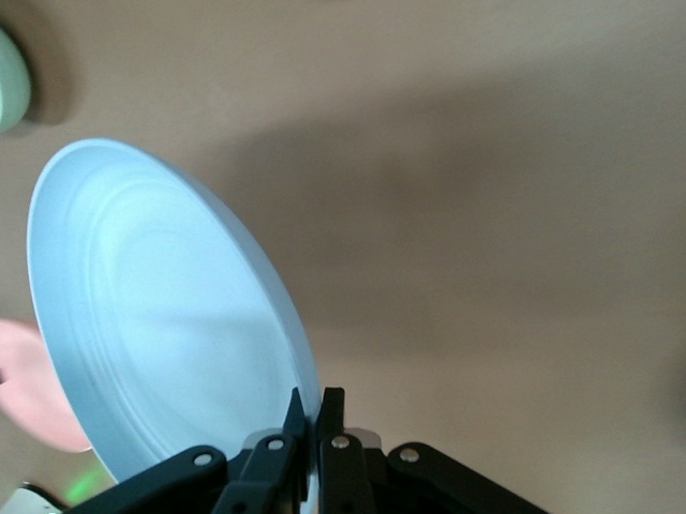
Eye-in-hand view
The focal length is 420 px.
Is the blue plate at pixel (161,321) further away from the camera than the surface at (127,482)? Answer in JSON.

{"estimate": true}

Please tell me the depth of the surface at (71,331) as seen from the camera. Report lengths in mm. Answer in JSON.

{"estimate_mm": 201}

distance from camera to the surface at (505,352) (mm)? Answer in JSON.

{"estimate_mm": 406}

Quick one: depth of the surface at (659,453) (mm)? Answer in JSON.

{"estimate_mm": 396}

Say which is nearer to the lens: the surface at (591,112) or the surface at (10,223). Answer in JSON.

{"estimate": "surface at (591,112)"}

